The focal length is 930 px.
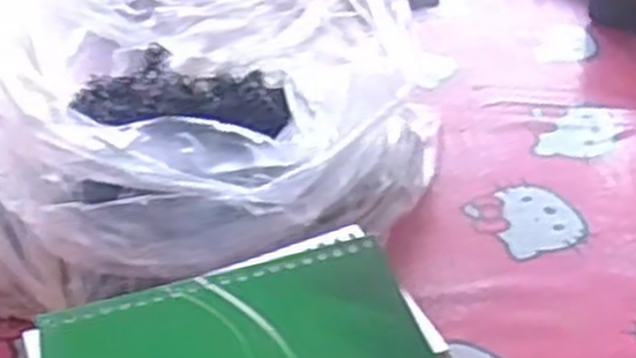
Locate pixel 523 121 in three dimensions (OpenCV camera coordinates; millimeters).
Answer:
(170, -47, 752)

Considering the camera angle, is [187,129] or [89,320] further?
[187,129]

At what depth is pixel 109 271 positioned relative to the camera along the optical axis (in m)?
0.542

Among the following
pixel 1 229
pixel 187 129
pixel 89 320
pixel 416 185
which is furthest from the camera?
pixel 416 185

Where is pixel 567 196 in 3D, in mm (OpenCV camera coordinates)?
(183, 13, 664)

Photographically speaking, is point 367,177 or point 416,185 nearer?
point 367,177

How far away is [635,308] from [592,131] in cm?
20.5

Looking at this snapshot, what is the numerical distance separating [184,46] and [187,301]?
0.380m

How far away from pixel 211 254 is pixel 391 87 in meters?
0.144

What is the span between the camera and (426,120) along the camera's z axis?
0.726 meters

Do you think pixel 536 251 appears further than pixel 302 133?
Yes

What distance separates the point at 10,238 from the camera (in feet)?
1.898

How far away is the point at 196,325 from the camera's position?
1.137 ft

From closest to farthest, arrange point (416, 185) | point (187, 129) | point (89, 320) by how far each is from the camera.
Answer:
point (89, 320), point (187, 129), point (416, 185)

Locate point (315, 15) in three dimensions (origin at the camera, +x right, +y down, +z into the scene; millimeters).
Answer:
(-1, -111, 631)

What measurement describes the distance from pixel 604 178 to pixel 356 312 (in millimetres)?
391

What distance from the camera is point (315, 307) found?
0.347 m

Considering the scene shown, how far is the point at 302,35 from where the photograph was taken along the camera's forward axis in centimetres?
63.4

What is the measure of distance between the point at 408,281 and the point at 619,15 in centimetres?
40.2

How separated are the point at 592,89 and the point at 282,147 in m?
0.365

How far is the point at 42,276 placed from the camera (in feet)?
1.863

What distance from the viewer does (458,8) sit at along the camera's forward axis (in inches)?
37.32

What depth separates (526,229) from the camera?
0.639 meters
